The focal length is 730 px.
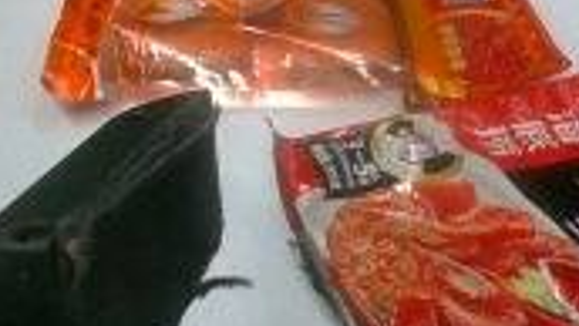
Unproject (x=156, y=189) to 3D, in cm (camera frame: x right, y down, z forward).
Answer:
(-1.3, 0.3, 8.0)

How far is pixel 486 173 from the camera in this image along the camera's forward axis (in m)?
0.30

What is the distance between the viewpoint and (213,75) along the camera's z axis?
14.54 inches

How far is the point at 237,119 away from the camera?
36.2 centimetres

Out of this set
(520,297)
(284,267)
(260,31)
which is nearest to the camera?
(520,297)

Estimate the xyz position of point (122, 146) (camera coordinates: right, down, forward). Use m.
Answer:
(-0.017, -0.002, 0.083)

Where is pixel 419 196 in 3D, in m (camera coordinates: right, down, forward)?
(0.051, 0.013, 0.284)

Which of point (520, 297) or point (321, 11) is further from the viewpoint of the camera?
point (321, 11)

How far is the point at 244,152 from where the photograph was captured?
0.34 m

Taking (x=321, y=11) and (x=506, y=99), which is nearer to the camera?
(x=506, y=99)

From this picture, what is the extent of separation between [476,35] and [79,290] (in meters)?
0.36

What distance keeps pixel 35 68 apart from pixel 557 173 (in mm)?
260

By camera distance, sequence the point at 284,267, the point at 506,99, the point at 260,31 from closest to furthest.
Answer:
1. the point at 284,267
2. the point at 506,99
3. the point at 260,31

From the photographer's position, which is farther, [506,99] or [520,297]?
[506,99]

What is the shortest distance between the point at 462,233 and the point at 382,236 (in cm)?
3.3

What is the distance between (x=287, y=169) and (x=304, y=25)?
121 mm

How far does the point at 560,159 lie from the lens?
309 millimetres

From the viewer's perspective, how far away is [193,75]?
37.0 centimetres

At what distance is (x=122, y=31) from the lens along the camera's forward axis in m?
0.38

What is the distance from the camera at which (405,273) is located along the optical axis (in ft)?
0.81

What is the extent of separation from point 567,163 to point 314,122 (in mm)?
121

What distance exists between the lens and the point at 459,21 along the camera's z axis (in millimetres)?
410
